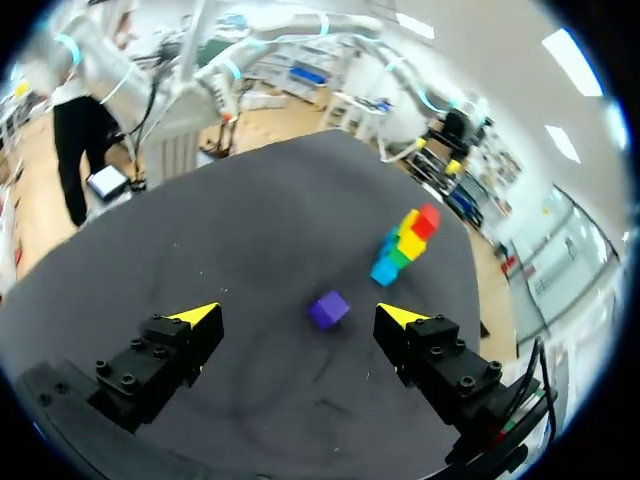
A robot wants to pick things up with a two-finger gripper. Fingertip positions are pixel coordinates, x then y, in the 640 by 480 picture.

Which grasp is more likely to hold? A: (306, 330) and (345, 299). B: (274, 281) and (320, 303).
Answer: A

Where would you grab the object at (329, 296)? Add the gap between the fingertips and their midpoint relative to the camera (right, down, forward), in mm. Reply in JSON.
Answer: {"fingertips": [[302, 302], [347, 319]], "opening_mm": 60, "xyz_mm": [22, 90, 232]}

